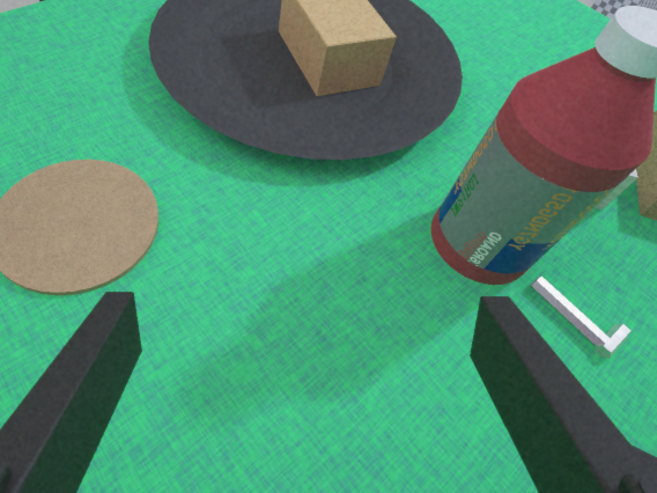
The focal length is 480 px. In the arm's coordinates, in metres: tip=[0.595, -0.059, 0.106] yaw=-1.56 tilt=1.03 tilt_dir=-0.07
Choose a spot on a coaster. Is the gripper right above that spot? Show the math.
Coaster: at (72, 227)
Spot straight below the gripper: (264, 436)
Error right in the image ≈ -0.119 m
Error up in the image ≈ 0.110 m
Image right, in the arm's axes = (cos(yaw), sin(yaw)) = (cos(-1.56), sin(-1.56)) = (0.011, -1.000)
Image up, in the arm's axes = (-sin(yaw), cos(yaw)) = (1.000, 0.011)
Move = error right × image right + error up × image up = -0.119 × (0.011, -1.000) + 0.110 × (1.000, 0.011) = (0.109, 0.120) m
New position = tip + move = (0.595, -0.059) + (0.109, 0.120) = (0.704, 0.061) m
Distance to move = √(0.109² + 0.120²) = 0.162 m
Lined up (within 0.02 m)? 0.162 ≥ 0.02, so no
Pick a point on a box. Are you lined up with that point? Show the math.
Box: at (334, 34)
Spot straight below the gripper: (264, 436)
Error right in the image ≈ 0.037 m
Error up in the image ≈ 0.263 m
Image right, in the arm's axes = (cos(yaw), sin(yaw)) = (cos(-1.56), sin(-1.56)) = (0.011, -1.000)
Image up, in the arm's axes = (-sin(yaw), cos(yaw)) = (1.000, 0.011)
Move = error right × image right + error up × image up = 0.037 × (0.011, -1.000) + 0.263 × (1.000, 0.011) = (0.263, -0.034) m
New position = tip + move = (0.595, -0.059) + (0.263, -0.034) = (0.858, -0.093) m
Distance to move = √(0.263² + (-0.034)²) = 0.265 m
Lined up (within 0.02 m)? 0.265 ≥ 0.02, so no
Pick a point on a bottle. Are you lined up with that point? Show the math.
Bottle: at (553, 153)
Spot straight below the gripper: (264, 436)
Error right in the image ≈ 0.117 m
Error up in the image ≈ 0.101 m
Image right, in the arm's axes = (cos(yaw), sin(yaw)) = (cos(-1.56), sin(-1.56)) = (0.011, -1.000)
Image up, in the arm's axes = (-sin(yaw), cos(yaw)) = (1.000, 0.011)
Move = error right × image right + error up × image up = 0.117 × (0.011, -1.000) + 0.101 × (1.000, 0.011) = (0.102, -0.116) m
New position = tip + move = (0.595, -0.059) + (0.102, -0.116) = (0.697, -0.175) m
Distance to move = √(0.102² + (-0.116)²) = 0.154 m
Lined up (within 0.02 m)? 0.154 ≥ 0.02, so no
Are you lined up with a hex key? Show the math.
Hex key: at (581, 322)
Spot straight below the gripper: (264, 436)
Error right in the image ≈ 0.184 m
Error up in the image ≈ 0.068 m
Image right, in the arm's axes = (cos(yaw), sin(yaw)) = (cos(-1.56), sin(-1.56)) = (0.011, -1.000)
Image up, in the arm's axes = (-sin(yaw), cos(yaw)) = (1.000, 0.011)
Move = error right × image right + error up × image up = 0.184 × (0.011, -1.000) + 0.068 × (1.000, 0.011) = (0.070, -0.183) m
New position = tip + move = (0.595, -0.059) + (0.070, -0.183) = (0.665, -0.242) m
Distance to move = √(0.070² + (-0.183)²) = 0.196 m
Lined up (within 0.02 m)? 0.196 ≥ 0.02, so no
